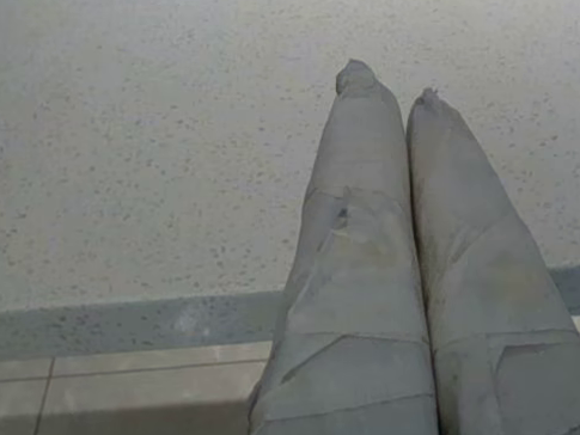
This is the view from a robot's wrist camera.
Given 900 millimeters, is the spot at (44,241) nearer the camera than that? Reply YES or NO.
YES
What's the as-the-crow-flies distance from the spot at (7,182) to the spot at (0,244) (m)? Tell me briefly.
As the crow flies, the spot at (7,182) to the spot at (0,244) is 0.049 meters.
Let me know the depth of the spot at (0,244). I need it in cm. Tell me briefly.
In this image, the depth of the spot at (0,244) is roughly 40.1 centimeters.
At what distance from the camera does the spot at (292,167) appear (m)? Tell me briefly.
The distance from the camera to the spot at (292,167) is 0.427 meters.
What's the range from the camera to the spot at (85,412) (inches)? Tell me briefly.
Looking through the camera, the spot at (85,412) is about 55.0 inches away.
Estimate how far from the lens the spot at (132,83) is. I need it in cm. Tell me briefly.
In camera coordinates, the spot at (132,83) has a depth of 50.1 centimeters.
